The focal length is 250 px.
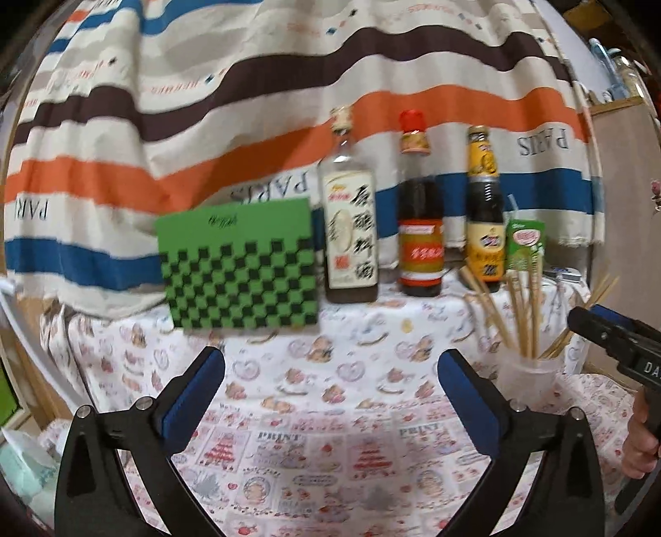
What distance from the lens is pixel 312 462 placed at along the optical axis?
0.734 ft

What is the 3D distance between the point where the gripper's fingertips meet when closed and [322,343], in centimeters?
17.1

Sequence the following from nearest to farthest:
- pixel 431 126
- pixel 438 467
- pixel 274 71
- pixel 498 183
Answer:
1. pixel 438 467
2. pixel 274 71
3. pixel 498 183
4. pixel 431 126

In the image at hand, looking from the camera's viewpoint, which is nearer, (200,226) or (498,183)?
(200,226)

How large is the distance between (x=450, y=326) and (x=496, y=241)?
13.6 centimetres

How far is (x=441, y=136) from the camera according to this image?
1.003 ft

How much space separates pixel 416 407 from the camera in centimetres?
30.3

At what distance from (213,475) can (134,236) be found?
12.85 inches

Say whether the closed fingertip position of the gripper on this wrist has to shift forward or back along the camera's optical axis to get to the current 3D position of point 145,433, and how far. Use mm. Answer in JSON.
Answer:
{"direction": "back", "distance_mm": 82}

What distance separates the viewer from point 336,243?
30.2 cm

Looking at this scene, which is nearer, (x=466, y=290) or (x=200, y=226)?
(x=200, y=226)

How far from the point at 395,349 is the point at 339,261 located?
0.429ft

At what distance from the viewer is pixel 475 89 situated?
26.9 centimetres

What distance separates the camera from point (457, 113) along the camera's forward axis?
28.2 cm

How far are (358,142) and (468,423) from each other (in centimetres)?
33.6

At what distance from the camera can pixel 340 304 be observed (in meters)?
0.318

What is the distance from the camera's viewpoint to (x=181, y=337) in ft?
0.916

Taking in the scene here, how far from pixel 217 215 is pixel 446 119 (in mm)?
333

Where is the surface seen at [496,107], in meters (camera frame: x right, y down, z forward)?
(0.280, -0.282, 0.283)

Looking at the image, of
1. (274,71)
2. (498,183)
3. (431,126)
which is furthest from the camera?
(431,126)

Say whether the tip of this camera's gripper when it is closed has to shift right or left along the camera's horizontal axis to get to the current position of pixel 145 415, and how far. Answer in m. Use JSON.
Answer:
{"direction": "left", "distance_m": 0.058}

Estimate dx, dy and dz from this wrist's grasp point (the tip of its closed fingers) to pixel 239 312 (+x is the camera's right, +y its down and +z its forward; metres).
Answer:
(-0.096, 0.005, 0.127)

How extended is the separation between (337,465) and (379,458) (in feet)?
0.154

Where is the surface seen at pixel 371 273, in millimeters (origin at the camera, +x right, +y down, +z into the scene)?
(52, -3, 311)

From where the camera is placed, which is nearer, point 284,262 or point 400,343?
point 284,262

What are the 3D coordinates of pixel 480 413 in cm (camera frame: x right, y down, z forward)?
(5.1, 4.6, 6.5)

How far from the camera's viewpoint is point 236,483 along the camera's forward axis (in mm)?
186
